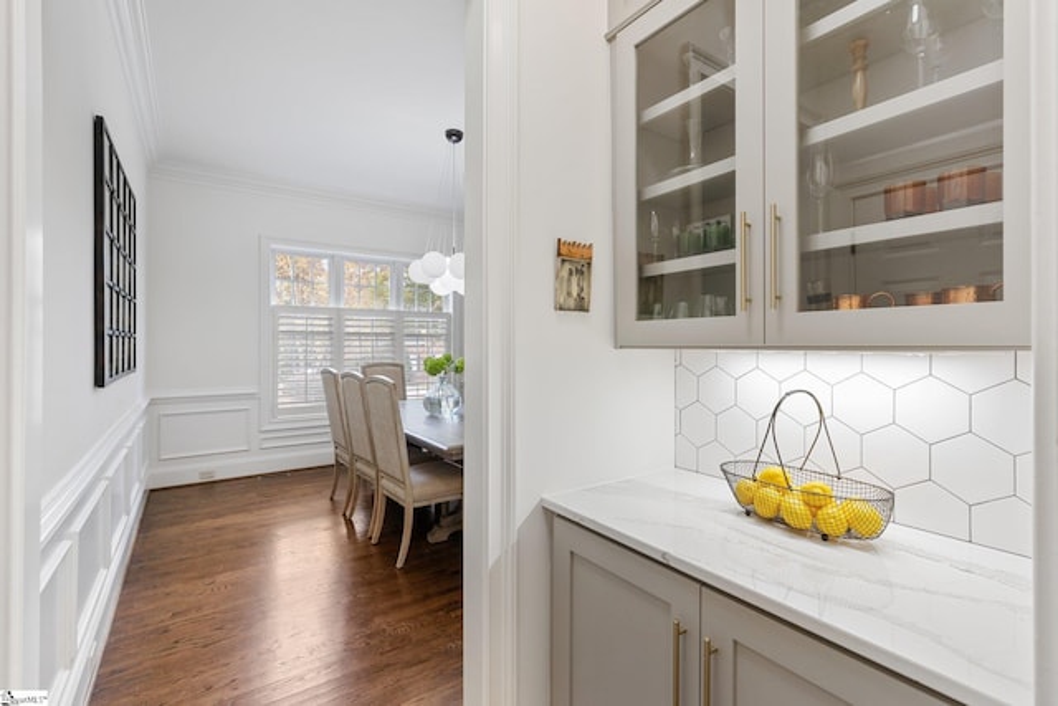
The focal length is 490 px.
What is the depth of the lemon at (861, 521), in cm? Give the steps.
Opposite edges: (845, 519), (884, 519)
Actual size ≈ 8.1 cm
Apparent size = 884 − 845 = 39 px
Distance from the camera = focal length × actual size ÷ apparent size = 490 × 8.1 ÷ 39 = 101.8 cm
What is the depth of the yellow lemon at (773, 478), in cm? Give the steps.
Opposite edges: (757, 475), (790, 483)
Actual size ≈ 8.3 cm
Apparent size = √((790 − 757)² + (483 − 475)²) = 34 px
Distance from the camera = focal length × actual size ÷ apparent size = 490 × 8.3 ÷ 34 = 119.6 cm
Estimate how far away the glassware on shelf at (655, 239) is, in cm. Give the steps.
Opposite edges: (654, 210), (655, 261)
Actual size ≈ 14.3 cm
Apparent size = √((655 − 654)² + (261 − 210)²) = 51 px
Distance from the camera = focal length × actual size ÷ apparent size = 490 × 14.3 ÷ 51 = 137.4 cm
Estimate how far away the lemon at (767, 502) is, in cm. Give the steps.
Opposite edges: (767, 486), (767, 519)
Actual size ≈ 7.8 cm
Apparent size = 519 − 486 = 33 px
Distance from the camera = focal length × actual size ÷ apparent size = 490 × 7.8 ÷ 33 = 115.8 cm
